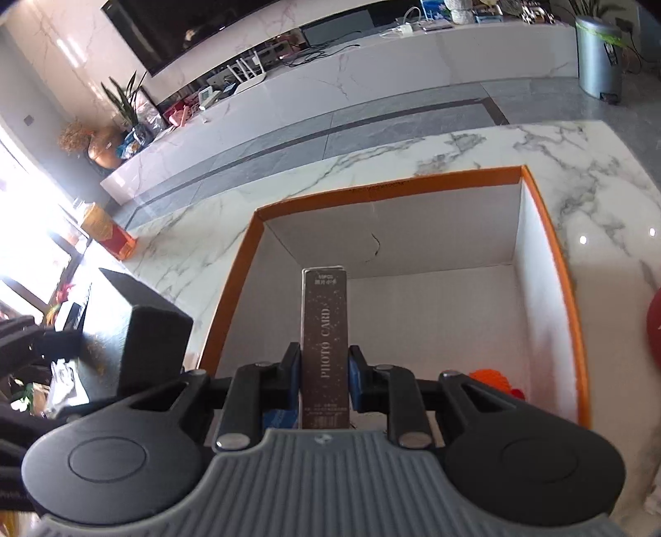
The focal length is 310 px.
What is the distance between the camera and the narrow dark photo card box near (324, 338)? Tell me briefly.
About 12.3 cm from the camera.
At what distance from the camera does the black box near (155, 338) appear? Tell me briefly.
12.1 cm.
What's the depth to the spot at (110, 130)? Answer in a sentence.
It's roughly 178.2 cm from the lens.
How far does the camera sit from the orange-rimmed box near (388, 192)? Answer in a sentence.
It's 21.4 cm away.
What's the range from the camera to the spot at (521, 79)? Answer in a sentence.
It's 109.2 cm away.
Estimate how far the orange-rimmed box near (388, 192) lies from the narrow dark photo card box near (324, 338) in the physical scene. Tell me briefly.
Estimated: 13.4 cm.
What is the depth value of the spot at (141, 91)? Tell me briefly.
158.5 cm.
